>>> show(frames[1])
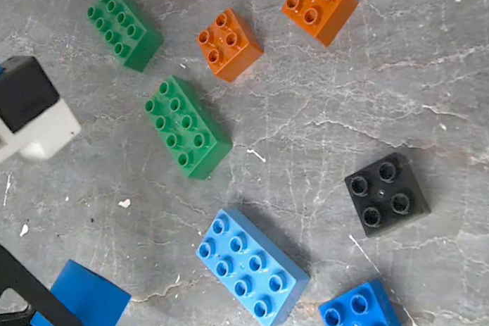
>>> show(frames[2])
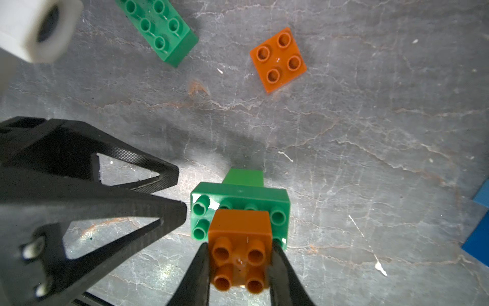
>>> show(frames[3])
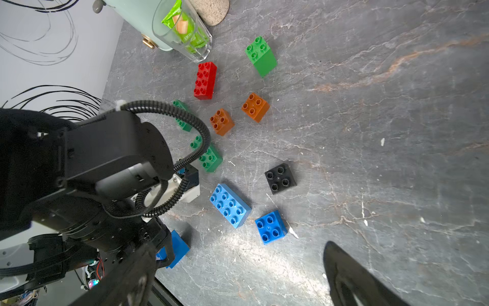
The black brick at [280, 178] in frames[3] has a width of 3.5 centimeters.
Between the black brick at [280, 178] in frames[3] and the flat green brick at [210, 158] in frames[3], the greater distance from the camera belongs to the flat green brick.
